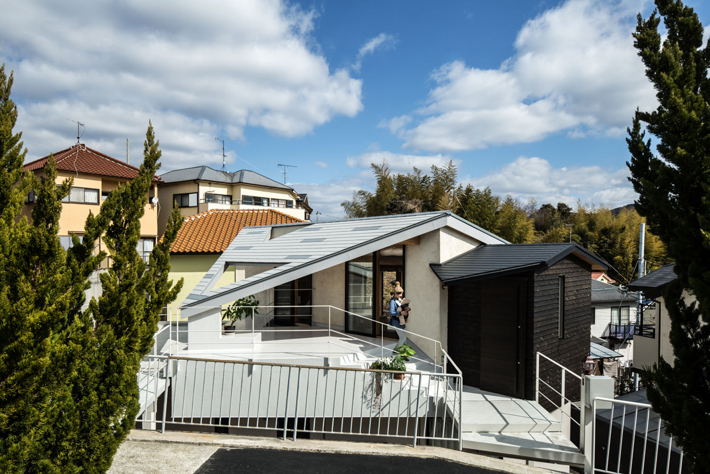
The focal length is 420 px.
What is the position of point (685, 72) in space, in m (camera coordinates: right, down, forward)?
(3.58, -1.78, 4.50)

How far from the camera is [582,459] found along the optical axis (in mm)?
6777

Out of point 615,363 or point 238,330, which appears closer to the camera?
point 238,330

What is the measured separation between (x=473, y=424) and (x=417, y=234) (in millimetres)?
4479

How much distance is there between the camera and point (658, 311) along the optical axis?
48.2 feet

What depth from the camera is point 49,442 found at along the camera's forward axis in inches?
151

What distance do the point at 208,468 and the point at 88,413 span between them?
77.1 inches

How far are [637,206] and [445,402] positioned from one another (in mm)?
4188

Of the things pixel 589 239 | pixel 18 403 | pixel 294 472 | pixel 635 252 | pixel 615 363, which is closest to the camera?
pixel 18 403

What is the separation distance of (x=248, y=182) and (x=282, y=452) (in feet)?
106

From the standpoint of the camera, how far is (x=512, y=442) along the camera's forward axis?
7152mm

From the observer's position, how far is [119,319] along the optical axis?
4.23 m

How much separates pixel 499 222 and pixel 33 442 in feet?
95.2

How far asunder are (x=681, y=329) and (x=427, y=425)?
5.55 metres

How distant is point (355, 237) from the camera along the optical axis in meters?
10.7

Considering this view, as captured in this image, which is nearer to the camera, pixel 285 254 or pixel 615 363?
pixel 285 254

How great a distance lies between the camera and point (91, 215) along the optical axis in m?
4.05

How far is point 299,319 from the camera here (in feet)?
44.5

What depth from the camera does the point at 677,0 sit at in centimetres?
480

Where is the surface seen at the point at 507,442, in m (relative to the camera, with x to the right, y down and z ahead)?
(2.62, 3.52, 7.11)

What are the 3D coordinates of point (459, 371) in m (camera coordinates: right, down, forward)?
(1.71, 2.20, 6.79)

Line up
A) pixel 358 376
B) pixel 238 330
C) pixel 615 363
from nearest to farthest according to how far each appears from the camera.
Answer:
1. pixel 358 376
2. pixel 238 330
3. pixel 615 363
